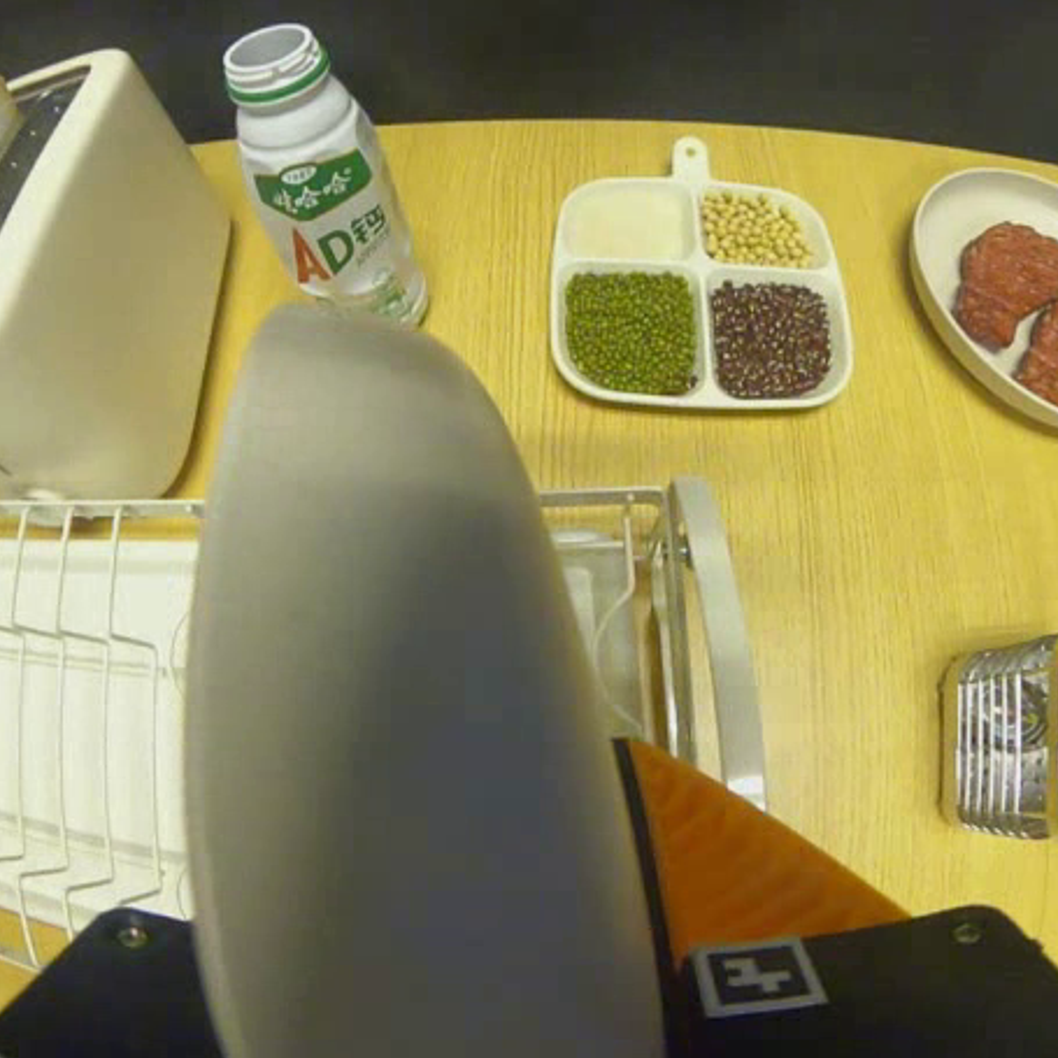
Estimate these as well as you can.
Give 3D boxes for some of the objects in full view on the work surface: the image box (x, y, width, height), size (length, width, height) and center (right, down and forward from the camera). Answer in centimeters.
white bottle: [223, 23, 205, 300]; [5.2, 4.9, 19.4]; [-8.1, -14.3, 29.4] cm

